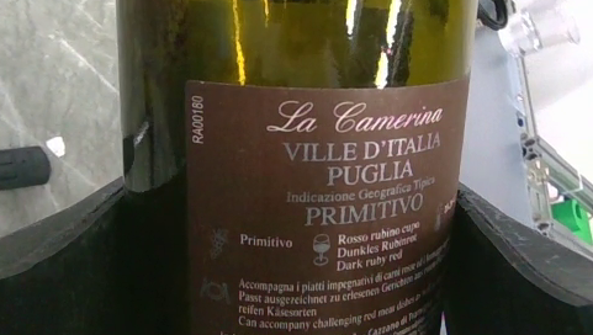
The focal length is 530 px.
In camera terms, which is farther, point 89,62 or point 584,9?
point 584,9

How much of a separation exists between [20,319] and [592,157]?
6.536ft

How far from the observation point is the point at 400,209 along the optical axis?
9.2cm

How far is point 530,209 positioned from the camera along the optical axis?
2.267ft

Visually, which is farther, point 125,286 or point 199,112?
point 125,286

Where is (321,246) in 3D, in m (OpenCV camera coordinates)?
(0.004, 0.013, 0.089)

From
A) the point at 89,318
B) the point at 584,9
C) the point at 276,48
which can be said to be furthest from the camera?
the point at 584,9

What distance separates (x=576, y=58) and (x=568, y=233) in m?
0.80

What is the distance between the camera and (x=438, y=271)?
0.11 meters

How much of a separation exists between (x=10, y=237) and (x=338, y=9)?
0.07 m

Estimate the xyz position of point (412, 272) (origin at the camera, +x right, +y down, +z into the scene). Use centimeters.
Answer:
(2.1, 1.9, 9.9)

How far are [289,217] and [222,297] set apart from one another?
0.02 m

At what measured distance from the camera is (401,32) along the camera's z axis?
8.3 centimetres

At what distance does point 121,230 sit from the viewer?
0.377ft

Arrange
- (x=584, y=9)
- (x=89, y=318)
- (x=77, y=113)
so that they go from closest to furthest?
(x=89, y=318), (x=77, y=113), (x=584, y=9)

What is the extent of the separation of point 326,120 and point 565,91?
5.417 ft

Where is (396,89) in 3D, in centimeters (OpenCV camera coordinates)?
(1.6, -1.3, 8.5)

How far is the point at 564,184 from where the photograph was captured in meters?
0.79

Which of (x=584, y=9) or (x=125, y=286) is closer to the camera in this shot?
(x=125, y=286)

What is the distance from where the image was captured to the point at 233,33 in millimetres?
81

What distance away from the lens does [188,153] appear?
88 mm

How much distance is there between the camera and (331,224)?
0.09 m

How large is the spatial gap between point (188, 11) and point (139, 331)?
0.07 m
